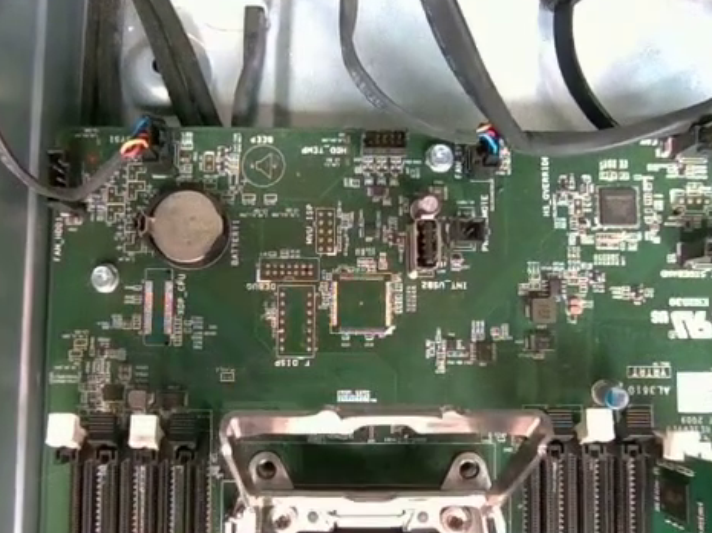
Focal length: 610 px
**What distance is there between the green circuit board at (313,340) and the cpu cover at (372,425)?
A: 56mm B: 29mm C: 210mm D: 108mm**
B

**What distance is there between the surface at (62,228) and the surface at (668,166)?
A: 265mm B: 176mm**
B

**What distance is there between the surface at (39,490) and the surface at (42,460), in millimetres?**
8mm

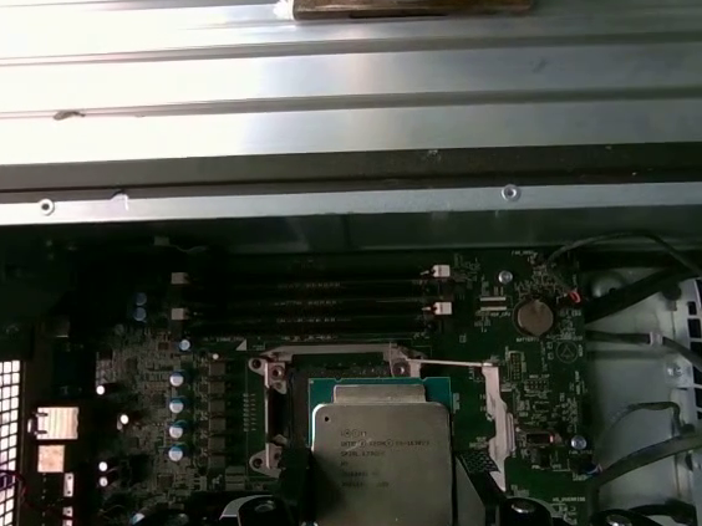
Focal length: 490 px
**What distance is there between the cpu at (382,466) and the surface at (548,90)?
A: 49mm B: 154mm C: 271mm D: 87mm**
C

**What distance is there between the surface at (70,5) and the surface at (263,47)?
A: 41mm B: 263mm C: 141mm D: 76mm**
C

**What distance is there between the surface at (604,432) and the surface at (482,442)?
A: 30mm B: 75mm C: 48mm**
B

